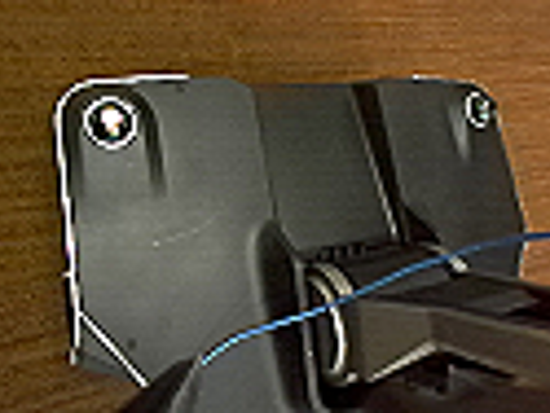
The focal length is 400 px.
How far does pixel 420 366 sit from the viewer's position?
33.5 cm

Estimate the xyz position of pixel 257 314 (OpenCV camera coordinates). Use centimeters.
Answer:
(-2.0, 11.9, 44.0)

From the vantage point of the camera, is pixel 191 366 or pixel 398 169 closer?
pixel 191 366

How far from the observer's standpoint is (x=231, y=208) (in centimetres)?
45.8

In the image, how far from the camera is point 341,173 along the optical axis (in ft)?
1.849

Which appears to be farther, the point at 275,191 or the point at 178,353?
the point at 275,191

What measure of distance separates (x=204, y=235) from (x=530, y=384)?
1.030 feet

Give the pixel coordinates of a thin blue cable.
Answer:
(385, 283)

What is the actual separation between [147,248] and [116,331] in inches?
3.50

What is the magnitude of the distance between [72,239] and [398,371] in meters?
0.333

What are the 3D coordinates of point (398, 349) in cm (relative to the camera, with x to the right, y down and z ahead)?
(10.4, 12.2, 34.5)

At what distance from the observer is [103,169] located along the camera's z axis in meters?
0.417

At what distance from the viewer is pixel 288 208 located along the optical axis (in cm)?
51.7

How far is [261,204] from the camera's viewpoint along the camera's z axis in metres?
0.472

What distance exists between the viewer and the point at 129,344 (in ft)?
1.316

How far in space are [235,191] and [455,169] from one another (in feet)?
1.125

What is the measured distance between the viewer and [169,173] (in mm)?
443

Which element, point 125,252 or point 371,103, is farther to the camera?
point 371,103
